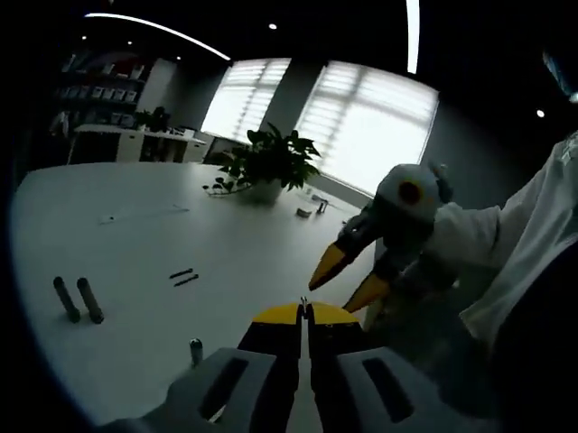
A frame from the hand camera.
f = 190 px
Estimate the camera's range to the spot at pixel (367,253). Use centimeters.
78.0 centimeters
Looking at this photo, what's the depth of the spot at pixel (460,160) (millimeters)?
1716 millimeters
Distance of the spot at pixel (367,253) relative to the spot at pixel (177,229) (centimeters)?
70.9 centimeters
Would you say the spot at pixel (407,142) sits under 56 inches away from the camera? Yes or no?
no
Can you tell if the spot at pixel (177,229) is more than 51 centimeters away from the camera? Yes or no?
no
